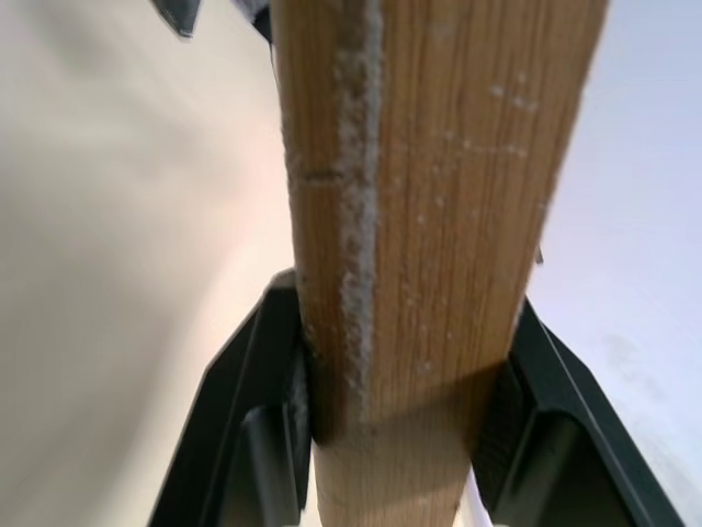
Between the surface at (434, 485) and the surface at (533, 477), the distance is 2.2 cm.
The camera depth at the surface at (434, 485) is 7.8 cm.
Along the camera's viewing axis, the surface at (350, 432) is 6.7 cm out.
The camera is separated from the surface at (533, 477) by 6.1 cm.
